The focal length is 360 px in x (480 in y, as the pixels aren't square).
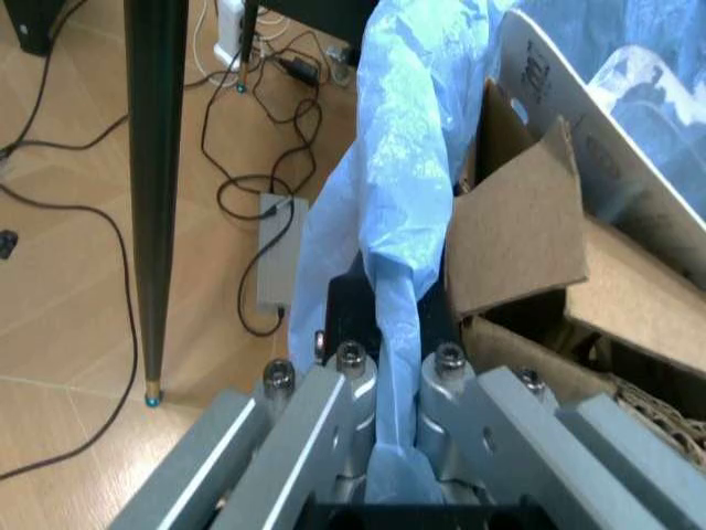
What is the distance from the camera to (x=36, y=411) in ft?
2.254

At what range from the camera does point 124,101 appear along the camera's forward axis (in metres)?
0.991

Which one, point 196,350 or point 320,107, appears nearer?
point 196,350

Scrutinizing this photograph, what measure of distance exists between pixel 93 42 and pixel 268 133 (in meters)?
0.535

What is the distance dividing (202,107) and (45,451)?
747 millimetres

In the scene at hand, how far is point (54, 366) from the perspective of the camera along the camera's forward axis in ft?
2.369

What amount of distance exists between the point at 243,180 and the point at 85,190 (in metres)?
0.379

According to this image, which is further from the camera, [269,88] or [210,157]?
[269,88]

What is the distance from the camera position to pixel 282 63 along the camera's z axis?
1.237 metres

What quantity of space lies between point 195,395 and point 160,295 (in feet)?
1.018

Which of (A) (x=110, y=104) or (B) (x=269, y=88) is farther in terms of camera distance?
(B) (x=269, y=88)

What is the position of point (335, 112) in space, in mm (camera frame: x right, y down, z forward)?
(-48, -407, 1243)

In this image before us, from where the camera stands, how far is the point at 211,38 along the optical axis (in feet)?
3.872

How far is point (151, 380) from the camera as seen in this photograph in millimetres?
692

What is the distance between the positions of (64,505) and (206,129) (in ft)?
2.453

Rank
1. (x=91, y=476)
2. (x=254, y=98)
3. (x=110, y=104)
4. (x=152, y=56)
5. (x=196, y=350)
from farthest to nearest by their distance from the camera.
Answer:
(x=254, y=98) > (x=110, y=104) > (x=196, y=350) > (x=91, y=476) > (x=152, y=56)

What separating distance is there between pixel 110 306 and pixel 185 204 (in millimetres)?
257

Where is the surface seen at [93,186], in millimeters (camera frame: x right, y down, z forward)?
(-638, -153, 881)

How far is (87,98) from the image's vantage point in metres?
0.962

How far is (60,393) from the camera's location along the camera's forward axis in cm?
70.8

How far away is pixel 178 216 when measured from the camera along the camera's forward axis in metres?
0.917

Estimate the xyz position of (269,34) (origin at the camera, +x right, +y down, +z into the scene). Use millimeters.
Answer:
(-288, -628, 1277)

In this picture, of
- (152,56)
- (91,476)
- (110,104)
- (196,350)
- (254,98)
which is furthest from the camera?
(254,98)
